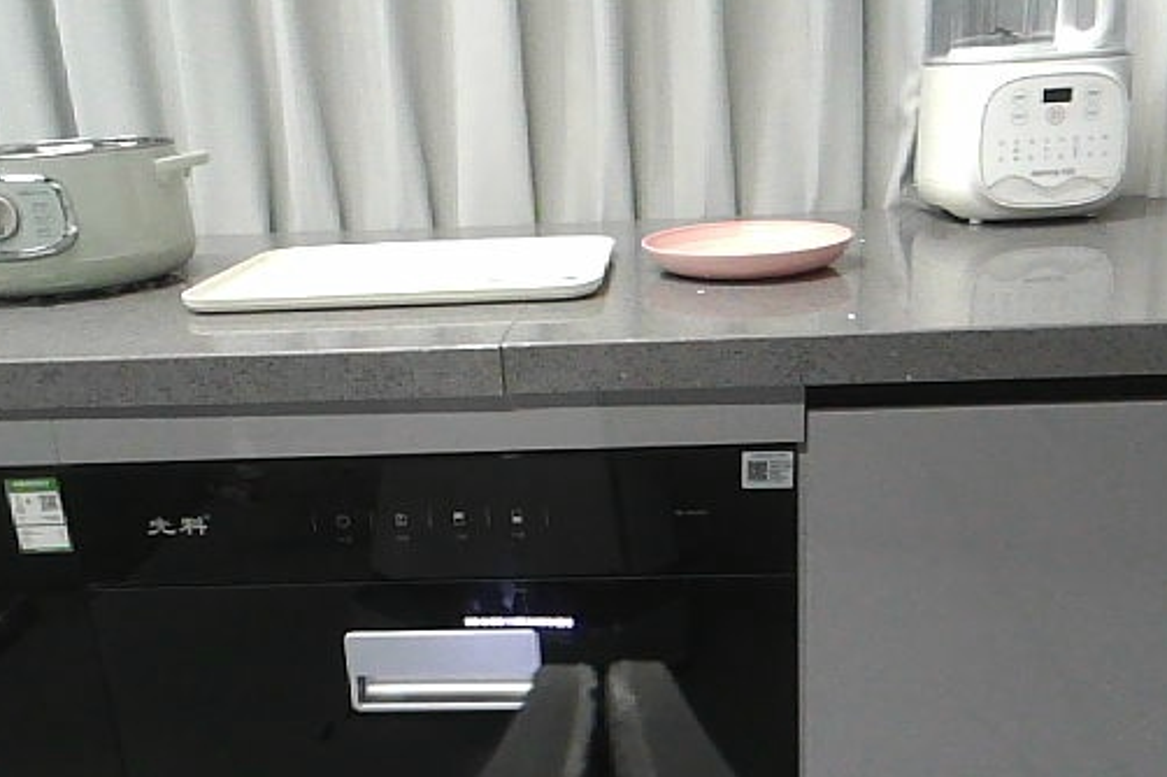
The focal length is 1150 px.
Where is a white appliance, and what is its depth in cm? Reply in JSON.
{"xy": [1026, 80], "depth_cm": 117.2}
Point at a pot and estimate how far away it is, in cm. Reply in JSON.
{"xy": [75, 212], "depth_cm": 106.8}
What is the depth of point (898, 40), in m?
1.38
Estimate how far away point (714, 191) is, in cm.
143.5
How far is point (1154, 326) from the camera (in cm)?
82.0
